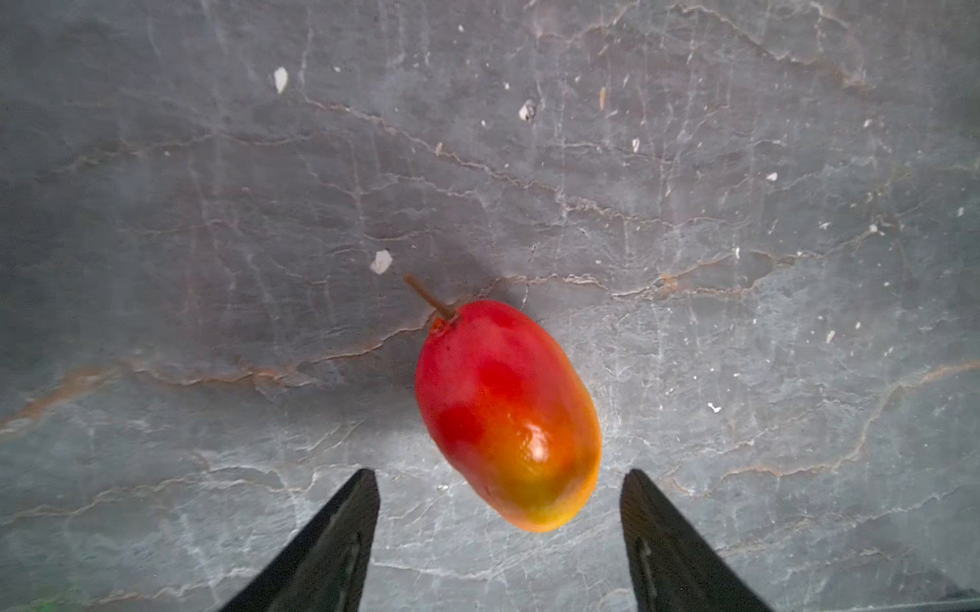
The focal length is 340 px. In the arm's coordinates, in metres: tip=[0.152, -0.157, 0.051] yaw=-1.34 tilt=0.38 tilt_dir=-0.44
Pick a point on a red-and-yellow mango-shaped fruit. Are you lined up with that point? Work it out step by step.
Red-and-yellow mango-shaped fruit: pixel (501, 393)
Going straight down, the gripper lands at: (492, 493)
Offset right in the picture ≈ 0.003 m
Offset up in the picture ≈ 0.027 m
Picture right, in the arm's axes = (cos(yaw), sin(yaw)) = (cos(-1.34), sin(-1.34)) = (0.229, -0.973)
Picture up, in the arm's axes = (-sin(yaw), cos(yaw)) = (0.973, 0.229)
Move = offset right · picture right + offset up · picture up = 0.003 · (0.229, -0.973) + 0.027 · (0.973, 0.229) = (0.027, 0.003) m
Target = tip + move = (0.152, -0.157) + (0.027, 0.003) = (0.179, -0.154) m
Distance to move = √(0.027² + 0.003²) = 0.027 m
Lined up (within 0.02 m)? 0.027 ≥ 0.02, so no
